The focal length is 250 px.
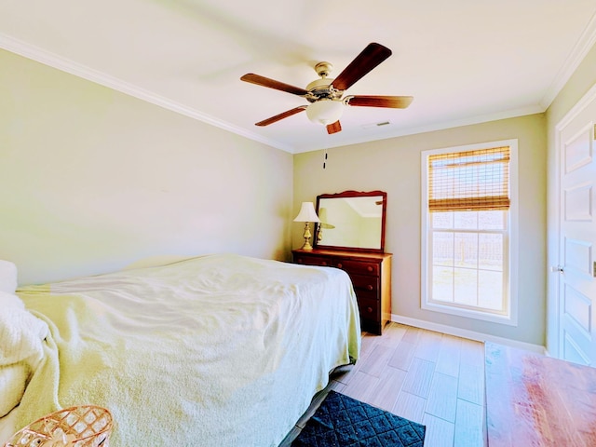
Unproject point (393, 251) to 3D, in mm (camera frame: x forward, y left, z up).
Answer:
(3207, -1229, -366)

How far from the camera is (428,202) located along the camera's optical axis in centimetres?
301

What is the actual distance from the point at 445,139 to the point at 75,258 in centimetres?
376

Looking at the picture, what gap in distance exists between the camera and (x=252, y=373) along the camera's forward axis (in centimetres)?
117

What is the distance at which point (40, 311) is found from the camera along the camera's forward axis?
3.92ft

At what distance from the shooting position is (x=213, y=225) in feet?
9.52

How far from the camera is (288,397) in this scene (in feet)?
4.53

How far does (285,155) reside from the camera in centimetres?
391

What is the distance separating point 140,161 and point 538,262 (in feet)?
12.7

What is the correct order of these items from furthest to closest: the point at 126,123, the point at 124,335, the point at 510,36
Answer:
the point at 126,123, the point at 510,36, the point at 124,335

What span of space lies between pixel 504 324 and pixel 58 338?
3.51m

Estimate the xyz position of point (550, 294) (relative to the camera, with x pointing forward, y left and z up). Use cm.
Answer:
(227, -230, -65)

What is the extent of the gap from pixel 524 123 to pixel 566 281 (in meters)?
1.56

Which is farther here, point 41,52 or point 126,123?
point 126,123

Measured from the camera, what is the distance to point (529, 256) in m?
2.46

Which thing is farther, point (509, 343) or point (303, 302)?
point (509, 343)

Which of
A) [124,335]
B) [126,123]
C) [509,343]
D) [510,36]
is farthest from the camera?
[509,343]

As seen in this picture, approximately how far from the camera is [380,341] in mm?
2705

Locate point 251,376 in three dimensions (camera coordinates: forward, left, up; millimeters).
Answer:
(1159, 214, -713)

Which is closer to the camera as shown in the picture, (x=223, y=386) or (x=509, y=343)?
(x=223, y=386)

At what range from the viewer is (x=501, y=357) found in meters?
1.06

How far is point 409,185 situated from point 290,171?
5.94 feet

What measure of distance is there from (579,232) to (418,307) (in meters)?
1.70
